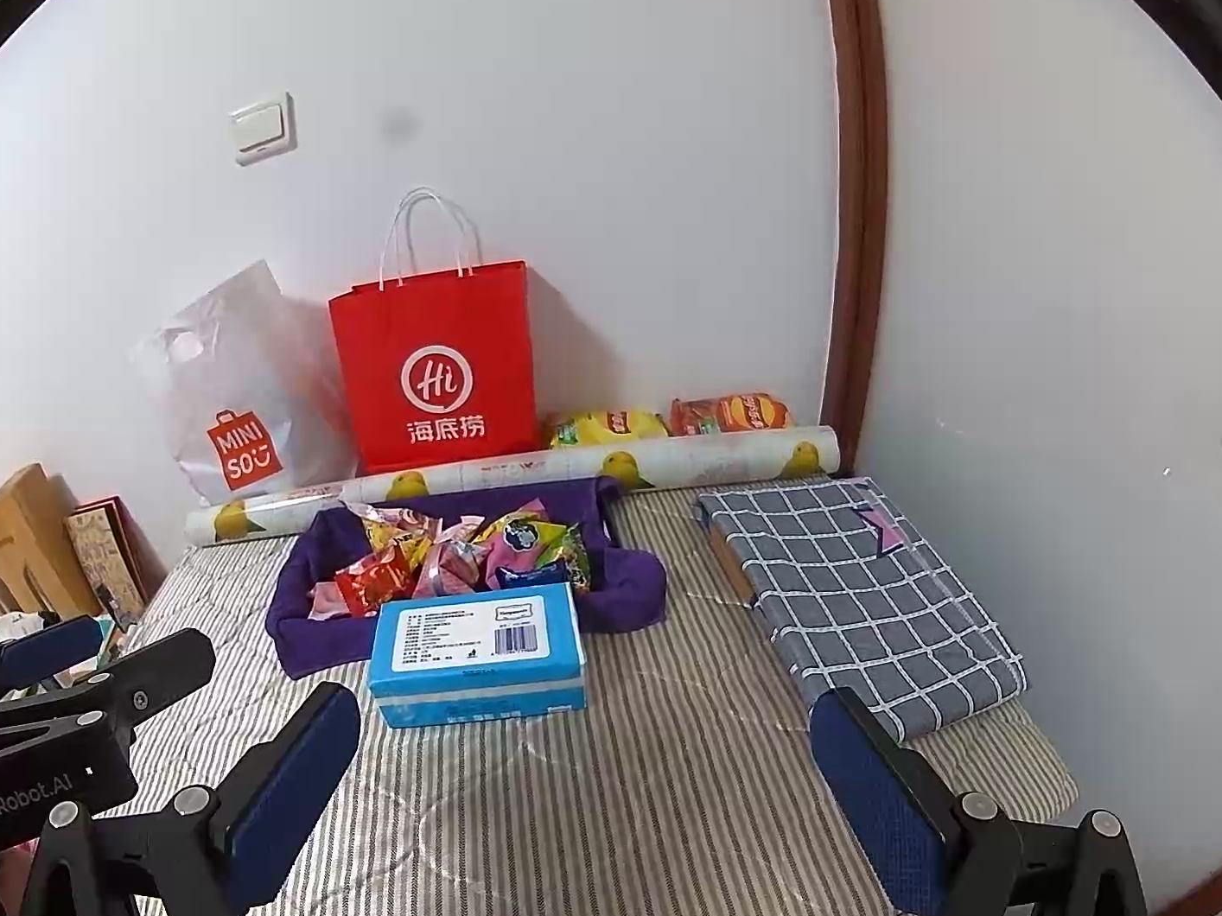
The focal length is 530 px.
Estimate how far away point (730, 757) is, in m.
0.346
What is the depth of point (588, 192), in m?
0.576
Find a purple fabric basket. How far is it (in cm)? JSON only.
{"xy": [298, 631], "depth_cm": 41.9}
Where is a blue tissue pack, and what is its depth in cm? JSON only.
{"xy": [480, 652], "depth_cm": 36.7}
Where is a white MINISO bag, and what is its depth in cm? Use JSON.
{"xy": [238, 397], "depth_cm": 51.8}
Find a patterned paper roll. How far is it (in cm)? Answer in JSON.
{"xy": [524, 470], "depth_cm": 60.8}
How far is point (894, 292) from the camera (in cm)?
60.0
